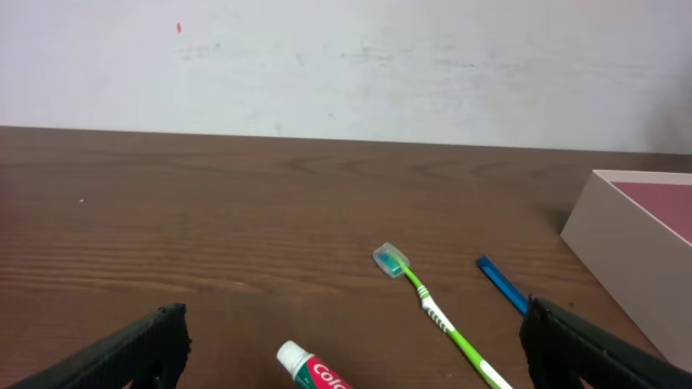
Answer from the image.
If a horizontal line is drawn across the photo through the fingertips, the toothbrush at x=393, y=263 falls above it.
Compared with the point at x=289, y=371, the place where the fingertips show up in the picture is higher.
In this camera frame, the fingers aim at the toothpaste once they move down.
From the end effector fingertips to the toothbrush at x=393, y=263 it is 10.1in.
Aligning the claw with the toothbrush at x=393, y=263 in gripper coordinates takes 1.7in to the right and 5.5in down.
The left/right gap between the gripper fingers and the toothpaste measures 0.9in to the left.
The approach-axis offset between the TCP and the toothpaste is 3.4in.
